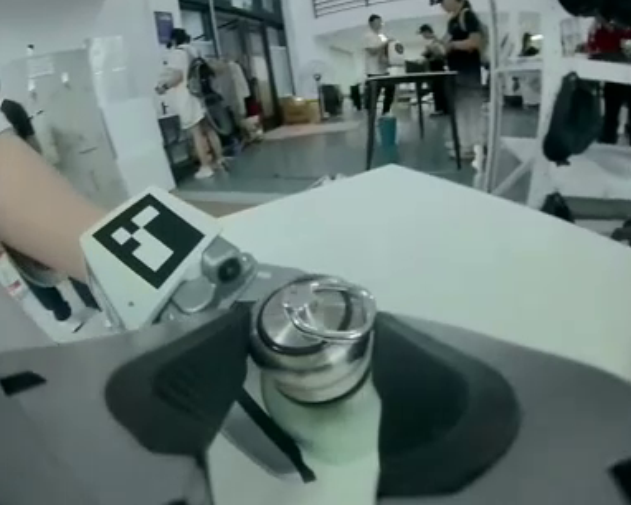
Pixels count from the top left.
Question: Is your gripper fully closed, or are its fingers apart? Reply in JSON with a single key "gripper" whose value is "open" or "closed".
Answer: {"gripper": "open"}

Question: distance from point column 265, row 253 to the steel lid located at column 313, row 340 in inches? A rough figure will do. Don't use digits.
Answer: Twelve inches.

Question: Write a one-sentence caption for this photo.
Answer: A gripper's black fingers surround a container with a shiny metal top at a white table, with people standing in the room beyond.

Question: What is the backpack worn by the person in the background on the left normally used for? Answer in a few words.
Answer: Carrying belongings

